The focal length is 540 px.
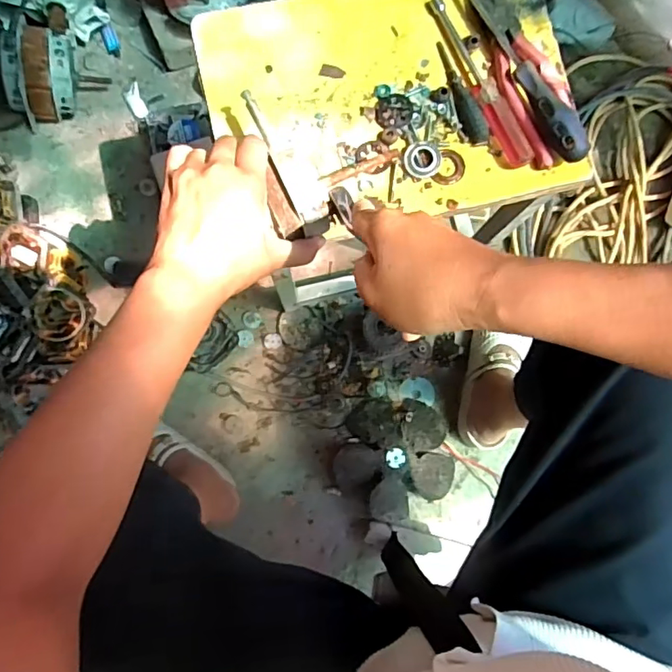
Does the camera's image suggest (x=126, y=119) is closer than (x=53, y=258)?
No

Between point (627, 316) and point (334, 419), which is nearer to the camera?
point (627, 316)

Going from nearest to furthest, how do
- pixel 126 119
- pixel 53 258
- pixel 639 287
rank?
pixel 639 287
pixel 53 258
pixel 126 119

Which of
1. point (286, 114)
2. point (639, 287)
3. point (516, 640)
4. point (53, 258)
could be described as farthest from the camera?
point (53, 258)

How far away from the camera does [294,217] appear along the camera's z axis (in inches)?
16.09

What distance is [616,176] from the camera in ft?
3.073

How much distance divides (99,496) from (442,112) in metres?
0.422

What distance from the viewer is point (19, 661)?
0.825ft

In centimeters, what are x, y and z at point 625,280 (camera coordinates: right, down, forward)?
(13.6, -2.6, 25.3)

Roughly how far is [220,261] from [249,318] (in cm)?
53.6

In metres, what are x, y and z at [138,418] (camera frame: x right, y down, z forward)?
(-0.117, 0.049, 0.317)

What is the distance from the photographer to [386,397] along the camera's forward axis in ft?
2.923

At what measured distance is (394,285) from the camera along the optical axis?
0.303m

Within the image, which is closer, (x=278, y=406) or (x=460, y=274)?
(x=460, y=274)

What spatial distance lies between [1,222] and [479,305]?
32.86 inches

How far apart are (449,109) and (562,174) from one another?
119 millimetres

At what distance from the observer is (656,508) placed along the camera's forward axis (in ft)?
1.353

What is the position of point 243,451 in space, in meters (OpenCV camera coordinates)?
(-0.153, 0.191, 0.886)

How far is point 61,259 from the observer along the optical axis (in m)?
0.846

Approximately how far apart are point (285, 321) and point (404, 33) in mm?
499

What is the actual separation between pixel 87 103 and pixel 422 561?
94.8cm

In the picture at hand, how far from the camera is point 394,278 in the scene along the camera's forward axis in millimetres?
302

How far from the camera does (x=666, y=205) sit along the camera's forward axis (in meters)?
0.908
